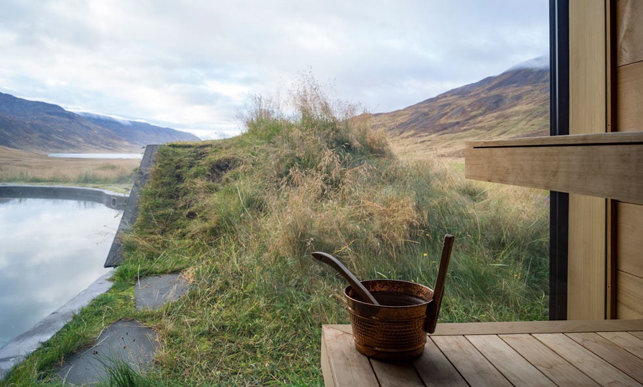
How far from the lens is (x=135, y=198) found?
243 centimetres

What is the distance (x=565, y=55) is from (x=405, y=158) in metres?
0.98

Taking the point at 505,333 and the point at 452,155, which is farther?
the point at 452,155

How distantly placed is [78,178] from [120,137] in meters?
0.32

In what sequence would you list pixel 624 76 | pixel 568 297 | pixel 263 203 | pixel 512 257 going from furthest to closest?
pixel 263 203 > pixel 512 257 > pixel 568 297 > pixel 624 76

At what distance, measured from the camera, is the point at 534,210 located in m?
1.95

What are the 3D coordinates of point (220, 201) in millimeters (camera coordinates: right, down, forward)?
(-599, 46, 2414)

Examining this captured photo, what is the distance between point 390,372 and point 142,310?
134 cm

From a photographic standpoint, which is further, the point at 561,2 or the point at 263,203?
the point at 263,203

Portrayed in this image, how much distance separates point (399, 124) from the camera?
7.82ft

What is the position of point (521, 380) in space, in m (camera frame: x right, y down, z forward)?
(0.39, 0.36, 0.79)

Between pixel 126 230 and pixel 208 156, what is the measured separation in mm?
714

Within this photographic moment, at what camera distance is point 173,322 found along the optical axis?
169 centimetres

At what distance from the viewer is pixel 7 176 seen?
1.67 metres

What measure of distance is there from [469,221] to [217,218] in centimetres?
137

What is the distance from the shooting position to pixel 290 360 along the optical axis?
1.60 meters

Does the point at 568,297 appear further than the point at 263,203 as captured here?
No

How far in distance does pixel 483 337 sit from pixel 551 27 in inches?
54.4

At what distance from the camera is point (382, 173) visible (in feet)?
7.71

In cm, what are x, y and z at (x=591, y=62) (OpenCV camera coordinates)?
(93, -45, 141)

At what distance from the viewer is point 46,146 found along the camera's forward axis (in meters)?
1.85

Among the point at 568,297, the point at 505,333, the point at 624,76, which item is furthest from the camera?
the point at 568,297

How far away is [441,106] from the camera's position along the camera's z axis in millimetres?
2244
